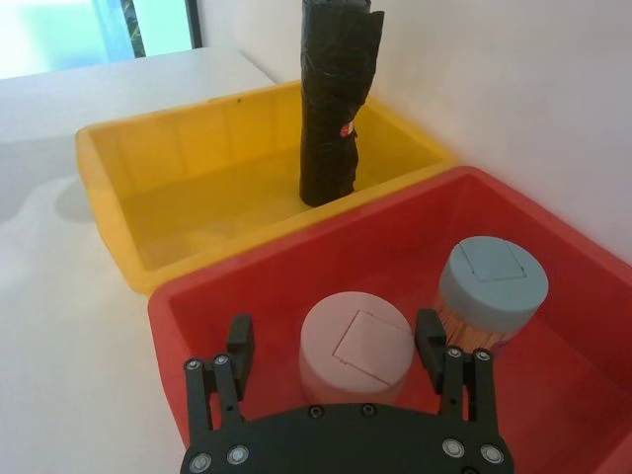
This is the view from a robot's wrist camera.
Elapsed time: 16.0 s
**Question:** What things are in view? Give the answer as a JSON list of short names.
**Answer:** ["yellow bin", "red bin", "black wrapped object", "pink-topped container", "grey-topped container", "black gripper", "white table", "white wall"]

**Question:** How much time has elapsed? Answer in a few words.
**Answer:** 16.0 s

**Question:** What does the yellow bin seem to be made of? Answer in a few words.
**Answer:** Smooth, hard plastic

**Question:** Tell me which of the point at (158, 233) and the point at (506, 118) sits nearer to the lens.
**Answer:** the point at (506, 118)

**Question:** Give an estimate of the distance between the pink-lidded jar located at (355, 347) and the yellow bin located at (169, 158). No need to be exact.
**Answer:** 27 centimeters

**Question:** What is the Euclidean distance between the point at (308, 172) and the point at (436, 38)? No need to be exact.
**Answer:** 14 centimeters

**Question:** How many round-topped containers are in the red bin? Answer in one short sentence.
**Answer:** There are two round-topped containers in the red bin.

**Question:** Which object, the yellow bin located at (169, 158) or the pink-lidded jar located at (355, 347), has more distance to the camera?
**Answer:** the yellow bin

